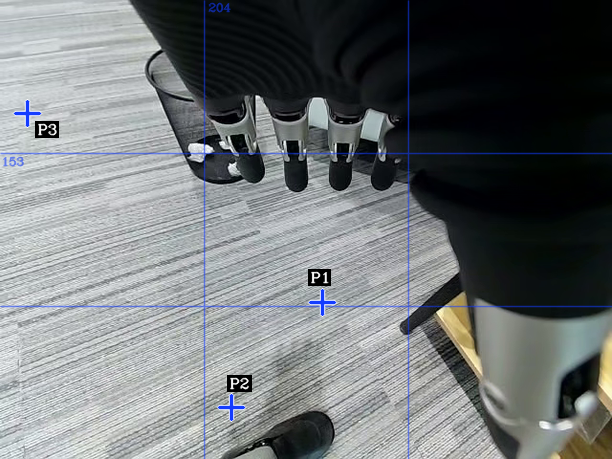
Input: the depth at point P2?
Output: 0.517 meters
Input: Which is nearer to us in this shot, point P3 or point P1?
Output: Point P1
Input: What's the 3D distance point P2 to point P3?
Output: 0.908 meters
